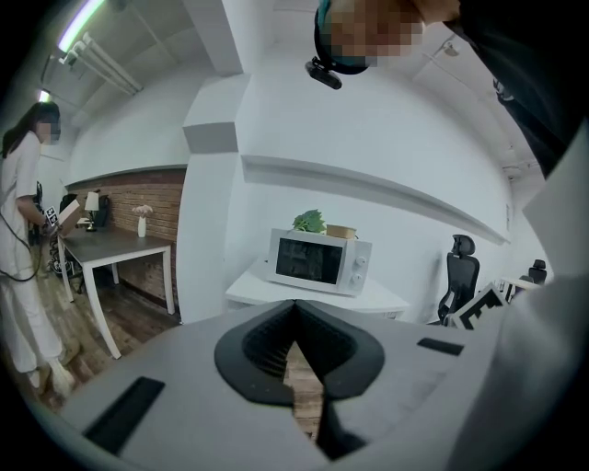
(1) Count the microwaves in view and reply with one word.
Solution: One
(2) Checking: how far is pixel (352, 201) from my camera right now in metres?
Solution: approximately 1.038 metres
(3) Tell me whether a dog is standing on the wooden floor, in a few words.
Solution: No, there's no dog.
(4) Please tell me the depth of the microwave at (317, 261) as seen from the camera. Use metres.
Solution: approximately 0.572 metres
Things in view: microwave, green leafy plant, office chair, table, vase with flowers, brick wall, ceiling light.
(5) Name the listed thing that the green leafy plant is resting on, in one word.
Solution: Microwave
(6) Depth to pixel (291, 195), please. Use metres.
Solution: approximately 1.031 metres
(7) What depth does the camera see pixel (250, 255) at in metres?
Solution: approximately 1.057 metres
